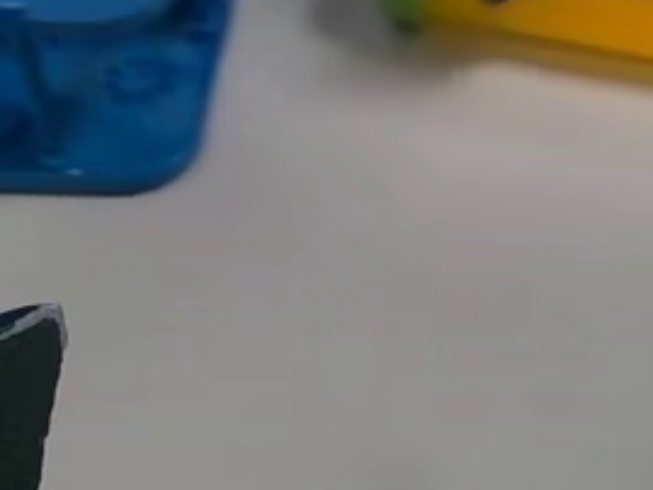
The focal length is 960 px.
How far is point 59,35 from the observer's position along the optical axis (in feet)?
0.620

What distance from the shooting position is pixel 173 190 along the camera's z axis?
8.32 inches

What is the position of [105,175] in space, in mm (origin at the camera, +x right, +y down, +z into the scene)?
(-48, -15, 209)

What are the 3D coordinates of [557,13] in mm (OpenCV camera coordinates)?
(55, -55, 229)

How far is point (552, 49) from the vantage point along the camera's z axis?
238 mm

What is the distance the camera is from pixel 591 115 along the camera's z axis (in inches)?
8.68

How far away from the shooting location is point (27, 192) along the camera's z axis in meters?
0.213

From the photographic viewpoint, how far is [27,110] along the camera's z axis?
0.738 feet

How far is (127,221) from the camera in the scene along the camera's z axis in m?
0.205

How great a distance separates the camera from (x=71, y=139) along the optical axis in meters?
0.218

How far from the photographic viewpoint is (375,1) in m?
0.255

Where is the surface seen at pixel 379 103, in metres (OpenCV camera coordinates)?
(0.013, -0.033, 0.227)
